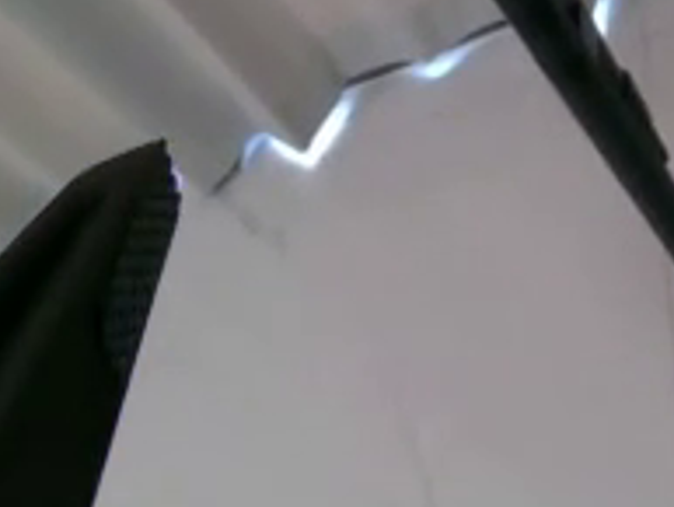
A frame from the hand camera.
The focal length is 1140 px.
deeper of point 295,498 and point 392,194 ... point 392,194
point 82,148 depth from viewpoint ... 162 cm
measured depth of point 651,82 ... 127 cm
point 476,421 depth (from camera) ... 115 cm
